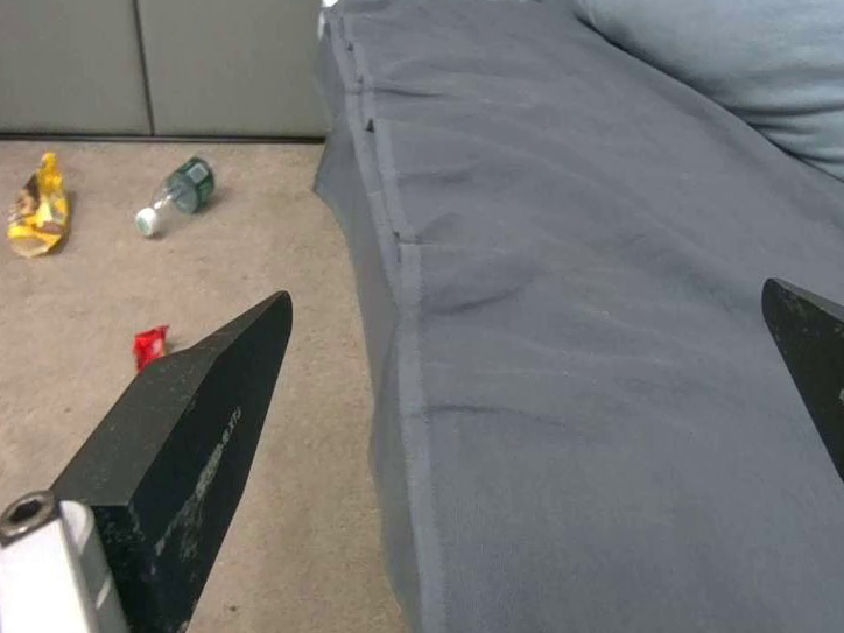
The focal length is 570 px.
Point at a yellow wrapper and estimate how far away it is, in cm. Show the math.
Location: (37, 215)
Opposite edges: (20, 255), (62, 174)
Size in the image = sqrt((62 - 20)^2 + (255 - 174)^2) = 91 px
True size: about 15.5 cm
Distance from the camera = focal length * true size / size in the image = 570 * 15.5 / 91 = 97.1 cm
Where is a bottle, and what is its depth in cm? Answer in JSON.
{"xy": [185, 191], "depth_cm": 101.4}
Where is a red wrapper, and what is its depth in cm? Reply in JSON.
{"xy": [142, 340], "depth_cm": 75.4}
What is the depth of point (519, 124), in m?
0.477
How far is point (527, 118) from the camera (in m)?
0.490
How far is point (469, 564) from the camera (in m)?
0.195
